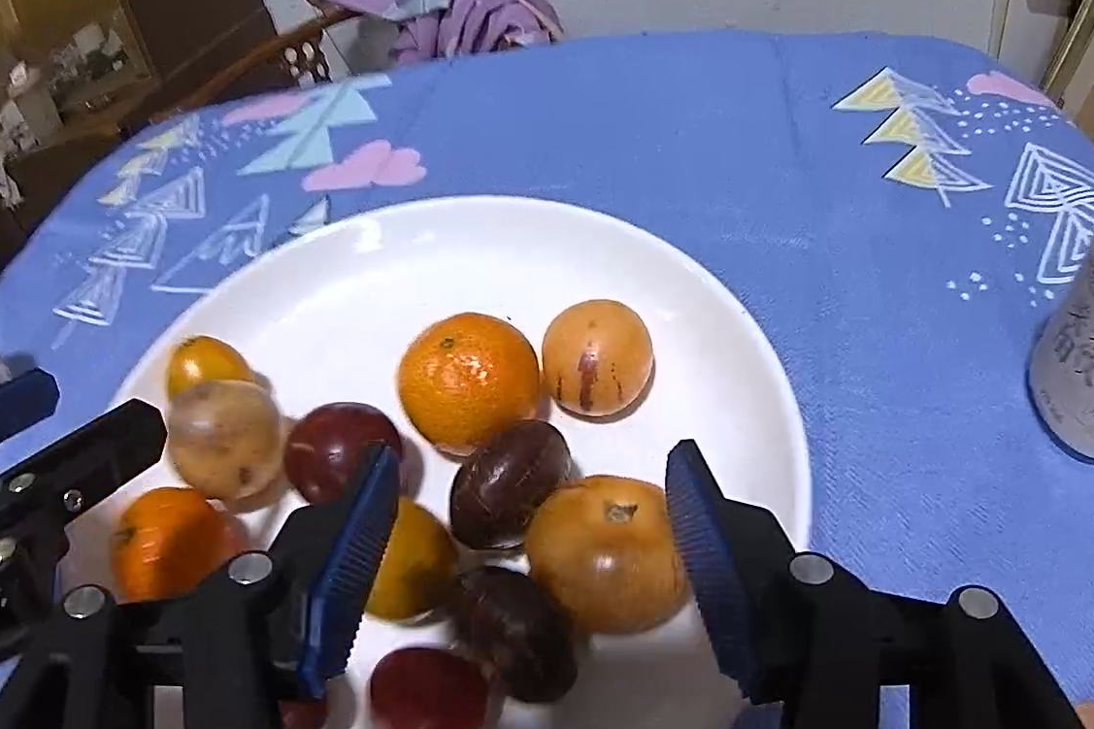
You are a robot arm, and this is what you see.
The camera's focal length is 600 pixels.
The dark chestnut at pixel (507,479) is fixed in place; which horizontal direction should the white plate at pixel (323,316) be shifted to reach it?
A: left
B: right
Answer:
B
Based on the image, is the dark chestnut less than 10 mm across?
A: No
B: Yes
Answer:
A
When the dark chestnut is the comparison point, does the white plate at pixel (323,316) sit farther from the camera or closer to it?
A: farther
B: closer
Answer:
A
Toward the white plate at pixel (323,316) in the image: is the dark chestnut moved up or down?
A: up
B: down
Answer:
A
